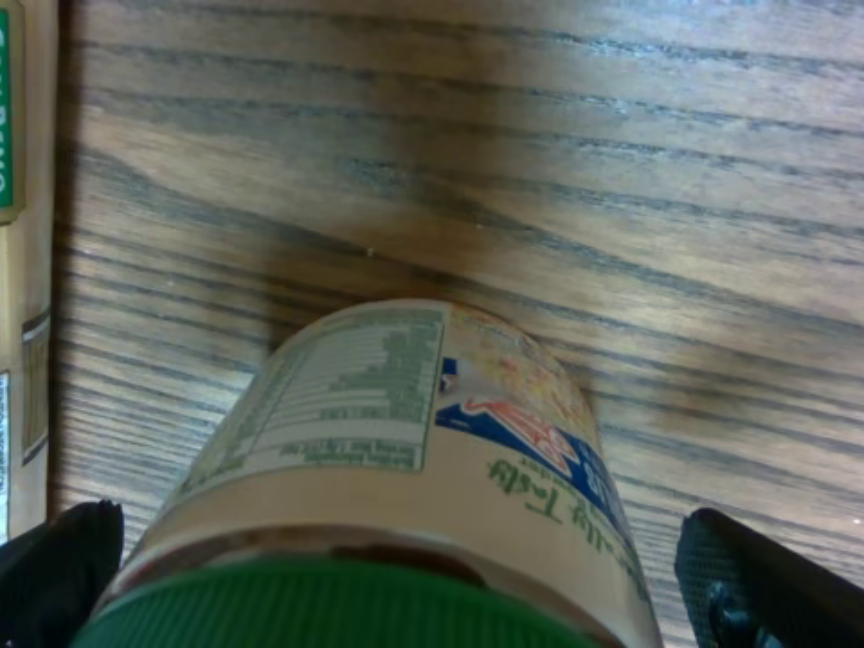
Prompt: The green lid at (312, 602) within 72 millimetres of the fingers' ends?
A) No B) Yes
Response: B) Yes

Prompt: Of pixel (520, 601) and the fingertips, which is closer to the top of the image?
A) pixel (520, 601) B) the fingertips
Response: B) the fingertips

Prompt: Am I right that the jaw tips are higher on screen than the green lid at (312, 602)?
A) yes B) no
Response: A) yes

